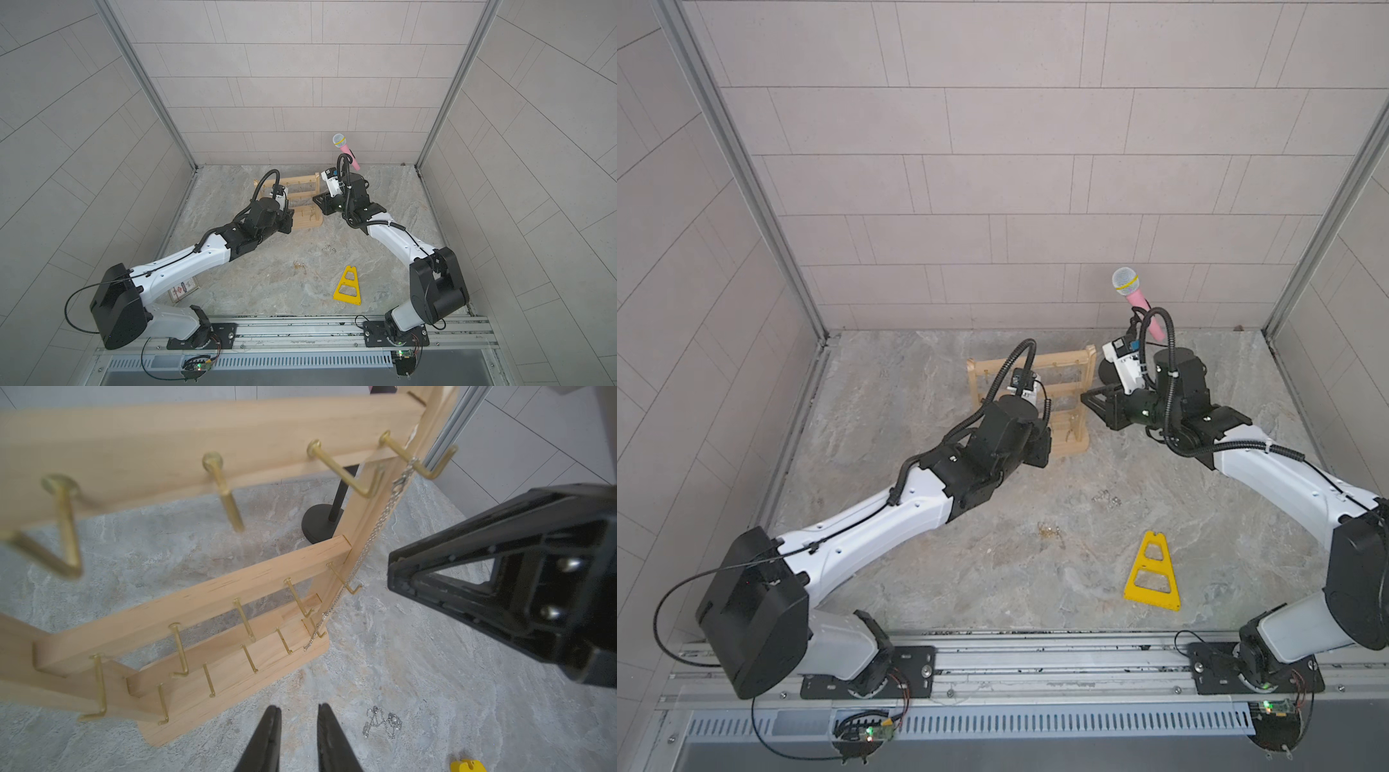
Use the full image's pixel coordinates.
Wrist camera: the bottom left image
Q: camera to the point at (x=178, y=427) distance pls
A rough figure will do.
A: 6 cm
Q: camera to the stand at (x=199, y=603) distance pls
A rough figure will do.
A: 13 cm
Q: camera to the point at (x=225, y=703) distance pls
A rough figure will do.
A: 26 cm
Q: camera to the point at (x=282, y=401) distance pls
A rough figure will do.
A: 8 cm
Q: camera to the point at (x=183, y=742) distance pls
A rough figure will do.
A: 24 cm
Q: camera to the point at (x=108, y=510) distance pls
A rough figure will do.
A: 7 cm
